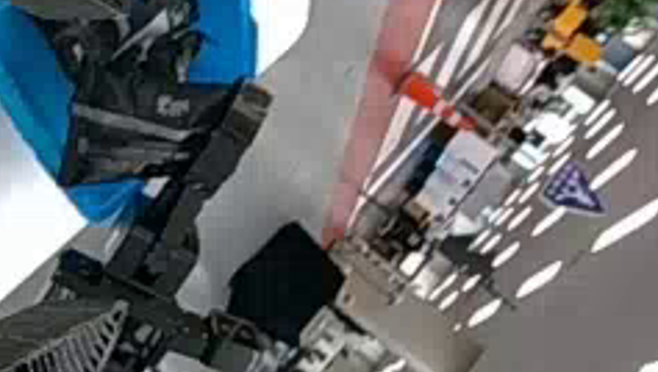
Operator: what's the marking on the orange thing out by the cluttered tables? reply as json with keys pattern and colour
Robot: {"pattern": "stripes", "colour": "white"}
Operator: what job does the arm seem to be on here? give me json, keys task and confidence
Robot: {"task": "picking up or placing black packages at the blue bin", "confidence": "medium"}
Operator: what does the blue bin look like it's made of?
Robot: It looks like plastic.
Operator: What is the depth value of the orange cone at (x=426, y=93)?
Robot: I'd estimate 5.20 m.
